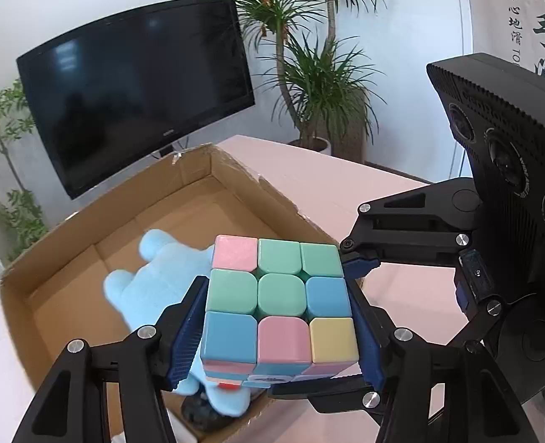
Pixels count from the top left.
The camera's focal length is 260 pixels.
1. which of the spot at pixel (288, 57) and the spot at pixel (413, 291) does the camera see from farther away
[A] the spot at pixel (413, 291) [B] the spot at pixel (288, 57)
B
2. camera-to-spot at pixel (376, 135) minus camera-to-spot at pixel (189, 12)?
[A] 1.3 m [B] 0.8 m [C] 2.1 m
B
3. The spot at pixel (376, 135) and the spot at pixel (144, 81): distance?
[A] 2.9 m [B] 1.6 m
B
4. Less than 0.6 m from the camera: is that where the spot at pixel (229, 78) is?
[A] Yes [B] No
B
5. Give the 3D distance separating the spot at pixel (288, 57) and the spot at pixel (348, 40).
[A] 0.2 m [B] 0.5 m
B
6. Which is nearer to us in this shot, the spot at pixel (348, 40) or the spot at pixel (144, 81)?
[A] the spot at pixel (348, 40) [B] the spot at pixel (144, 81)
B
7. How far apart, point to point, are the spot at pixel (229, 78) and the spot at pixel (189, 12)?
0.4 m
